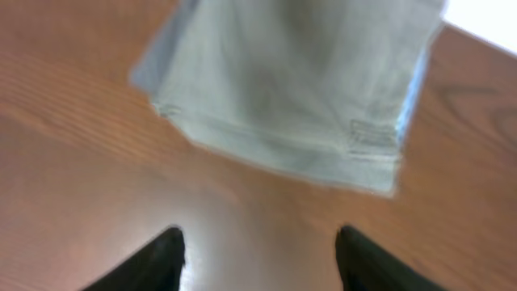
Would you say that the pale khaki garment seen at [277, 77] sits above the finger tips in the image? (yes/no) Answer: yes
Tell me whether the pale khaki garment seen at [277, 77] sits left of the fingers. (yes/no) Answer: no
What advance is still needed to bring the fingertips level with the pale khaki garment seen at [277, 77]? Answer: 23cm
